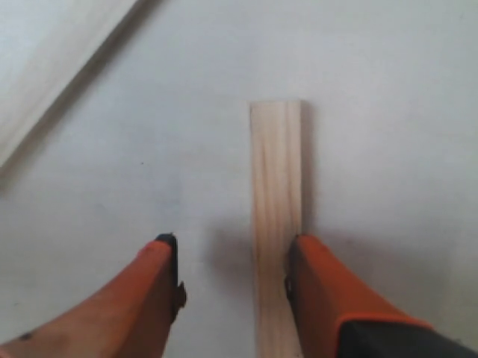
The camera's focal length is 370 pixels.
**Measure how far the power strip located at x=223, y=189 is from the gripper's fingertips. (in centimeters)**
power strip not visible

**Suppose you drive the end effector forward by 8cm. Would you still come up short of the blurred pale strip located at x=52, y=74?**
no

